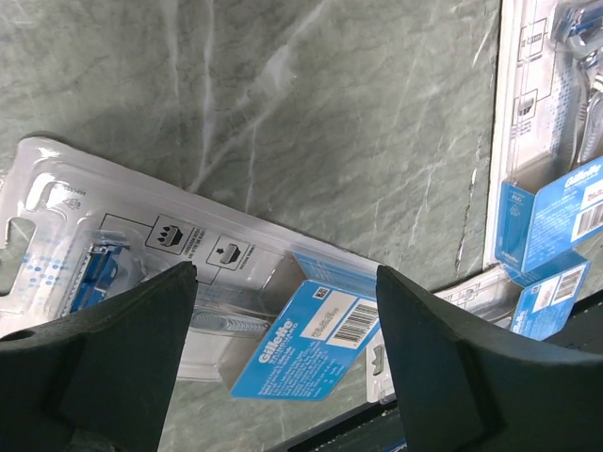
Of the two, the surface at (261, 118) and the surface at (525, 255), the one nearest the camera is the surface at (261, 118).
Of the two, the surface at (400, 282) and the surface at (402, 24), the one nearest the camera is the surface at (400, 282).
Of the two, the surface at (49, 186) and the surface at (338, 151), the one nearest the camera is the surface at (49, 186).
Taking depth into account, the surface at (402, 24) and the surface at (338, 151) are 5.9cm apart.
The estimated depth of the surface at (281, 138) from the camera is 15.8cm.
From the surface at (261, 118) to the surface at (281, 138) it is 1.3cm.
